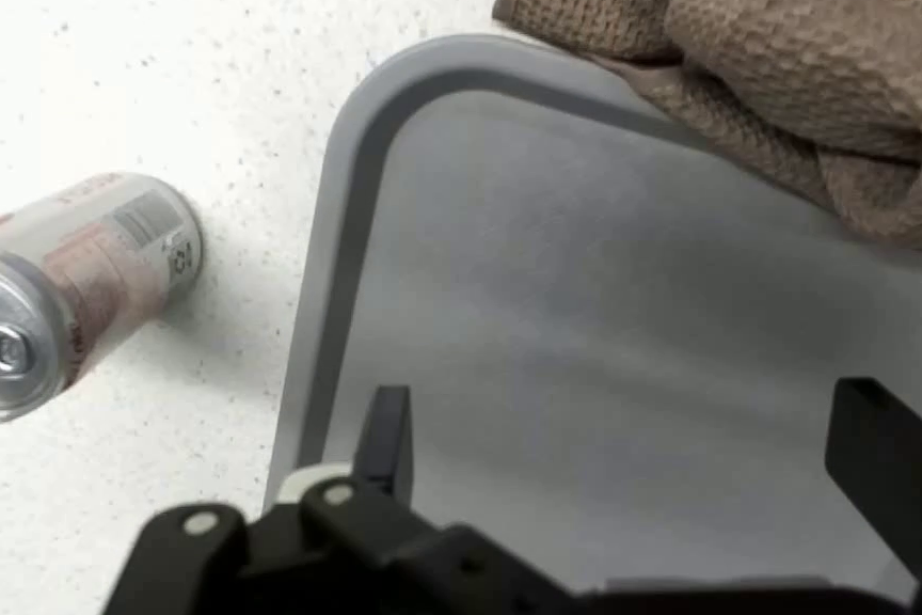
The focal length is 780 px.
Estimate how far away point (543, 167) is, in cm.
29.8
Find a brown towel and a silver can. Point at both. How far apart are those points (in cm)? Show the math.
Brown towel: pixel (905, 90), depth ≈ 19.8 cm
Silver can: pixel (94, 258), depth ≈ 25.0 cm
Difference in the image plane ≈ 23.4 cm
Depth difference = 25.0 − 19.8 = 5.2 cm
Distance = √(difference in the image plane² + depth difference²) = √(23.4² + 5.2²) = 24.0 cm
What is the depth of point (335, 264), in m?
0.307
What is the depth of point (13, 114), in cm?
30.7
